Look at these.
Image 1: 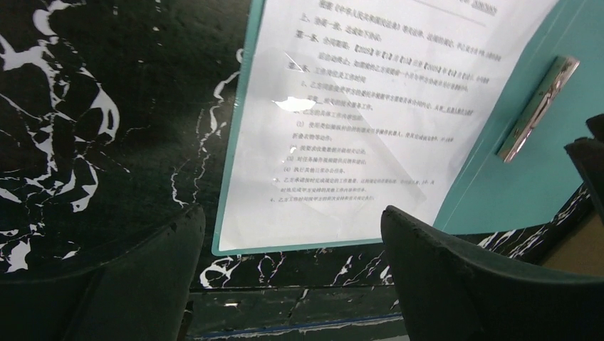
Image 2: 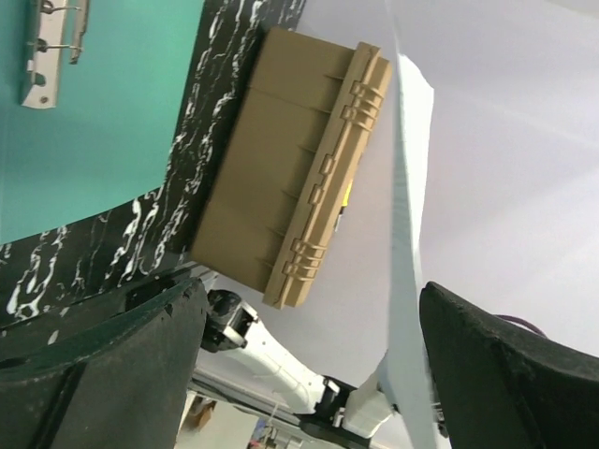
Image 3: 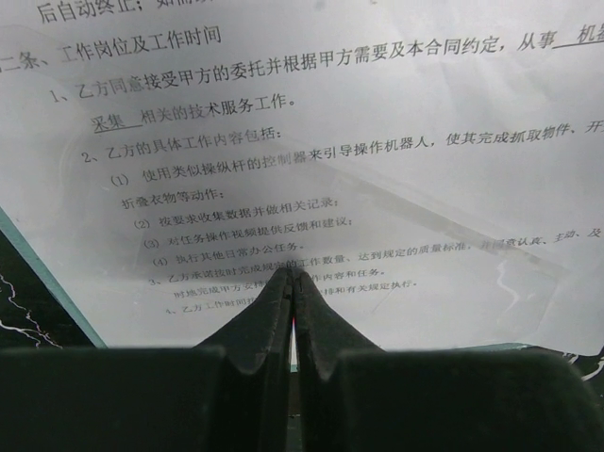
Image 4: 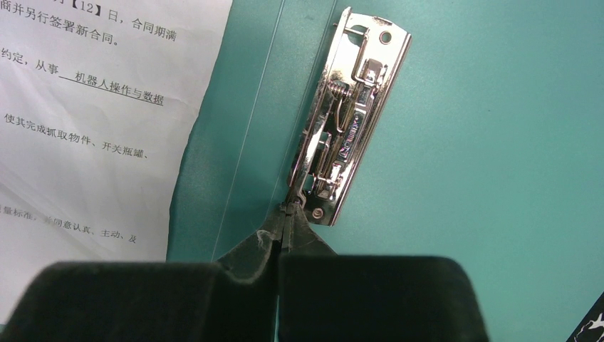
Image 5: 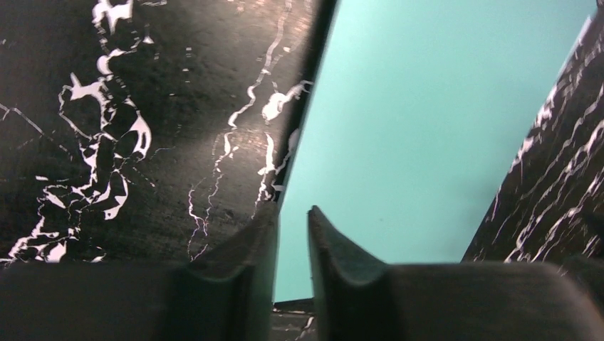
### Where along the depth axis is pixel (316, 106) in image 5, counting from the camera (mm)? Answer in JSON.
{"value_mm": 220}

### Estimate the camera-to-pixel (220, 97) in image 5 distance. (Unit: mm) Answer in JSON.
{"value_mm": 200}

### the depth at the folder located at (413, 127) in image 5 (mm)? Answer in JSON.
{"value_mm": 253}

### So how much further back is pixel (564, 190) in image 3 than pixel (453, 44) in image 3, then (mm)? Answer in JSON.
{"value_mm": 32}

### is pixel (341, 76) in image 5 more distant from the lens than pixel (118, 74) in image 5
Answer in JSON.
{"value": true}

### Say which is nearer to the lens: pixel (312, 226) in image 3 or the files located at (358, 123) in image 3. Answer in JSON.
{"value": "files located at (358, 123) in image 3"}

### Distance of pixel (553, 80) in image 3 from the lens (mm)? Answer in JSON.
{"value_mm": 105}

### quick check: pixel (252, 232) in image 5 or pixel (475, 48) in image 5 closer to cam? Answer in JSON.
{"value": "pixel (252, 232) in image 5"}

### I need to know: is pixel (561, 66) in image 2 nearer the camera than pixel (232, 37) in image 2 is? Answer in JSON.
{"value": false}

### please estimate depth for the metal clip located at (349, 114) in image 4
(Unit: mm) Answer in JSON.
{"value_mm": 141}

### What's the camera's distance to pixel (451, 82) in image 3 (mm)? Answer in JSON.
{"value_mm": 103}

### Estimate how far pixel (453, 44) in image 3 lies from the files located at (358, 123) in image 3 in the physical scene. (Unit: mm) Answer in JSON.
{"value_mm": 29}

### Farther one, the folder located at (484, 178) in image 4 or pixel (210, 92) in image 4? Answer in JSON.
{"value": "folder located at (484, 178) in image 4"}

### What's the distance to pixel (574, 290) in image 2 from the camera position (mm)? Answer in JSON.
{"value_mm": 804}

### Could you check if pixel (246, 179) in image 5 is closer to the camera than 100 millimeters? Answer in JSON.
{"value": false}

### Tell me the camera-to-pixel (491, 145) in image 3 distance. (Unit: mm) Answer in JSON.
{"value_mm": 116}

